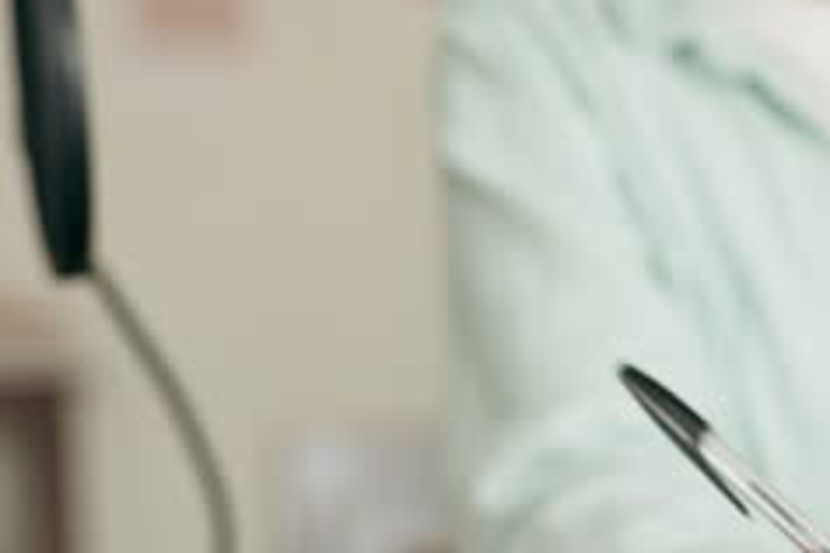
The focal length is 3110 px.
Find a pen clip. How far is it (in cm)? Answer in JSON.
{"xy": [677, 428], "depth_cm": 79.6}
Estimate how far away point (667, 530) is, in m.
0.994
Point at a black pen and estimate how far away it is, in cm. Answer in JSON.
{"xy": [796, 526], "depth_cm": 78.6}
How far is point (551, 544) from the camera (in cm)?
106.9
